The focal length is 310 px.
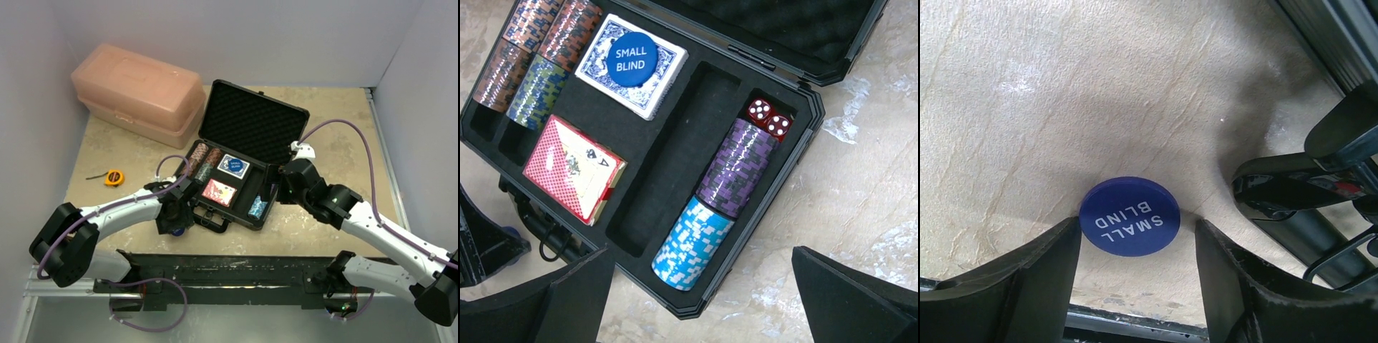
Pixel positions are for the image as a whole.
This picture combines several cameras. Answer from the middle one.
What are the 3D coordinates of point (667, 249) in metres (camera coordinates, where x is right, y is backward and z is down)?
(-0.016, -0.244, 0.061)

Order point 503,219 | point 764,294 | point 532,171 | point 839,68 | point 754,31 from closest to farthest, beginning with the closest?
point 839,68 → point 754,31 → point 764,294 → point 532,171 → point 503,219

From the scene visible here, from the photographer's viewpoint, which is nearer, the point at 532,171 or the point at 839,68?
the point at 839,68

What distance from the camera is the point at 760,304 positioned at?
0.279 m

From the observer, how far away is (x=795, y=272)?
0.136m

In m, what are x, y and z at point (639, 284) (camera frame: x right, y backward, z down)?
(-0.041, -0.264, 0.096)

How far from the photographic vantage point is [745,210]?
238mm

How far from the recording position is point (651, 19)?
10.90 inches

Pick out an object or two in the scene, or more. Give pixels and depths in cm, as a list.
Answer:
- blue deck (660, 64): 26.4 cm
- red deck (575, 167): 28.5 cm

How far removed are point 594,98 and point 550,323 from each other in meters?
0.237

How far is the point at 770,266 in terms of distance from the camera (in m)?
0.279

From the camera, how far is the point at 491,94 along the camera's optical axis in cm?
32.3

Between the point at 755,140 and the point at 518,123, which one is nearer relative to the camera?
the point at 755,140

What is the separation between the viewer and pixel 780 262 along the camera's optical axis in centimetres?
27.6

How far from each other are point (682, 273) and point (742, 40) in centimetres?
19.0

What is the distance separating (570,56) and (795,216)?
10.13 inches

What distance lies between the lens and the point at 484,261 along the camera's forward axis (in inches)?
12.59

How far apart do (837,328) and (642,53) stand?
24.6cm
